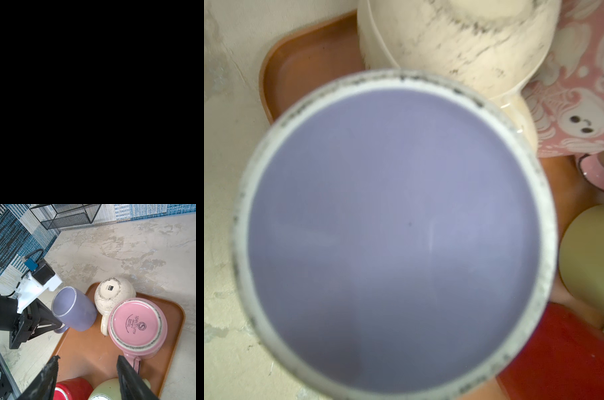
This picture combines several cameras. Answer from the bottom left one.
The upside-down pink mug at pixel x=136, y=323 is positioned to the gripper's right.
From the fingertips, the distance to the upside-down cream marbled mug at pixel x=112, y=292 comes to 6.8 inches.
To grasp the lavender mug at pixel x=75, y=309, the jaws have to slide left.
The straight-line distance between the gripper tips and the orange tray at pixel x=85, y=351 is 9.0 inches.
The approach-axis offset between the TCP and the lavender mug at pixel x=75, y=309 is 5.8 inches.
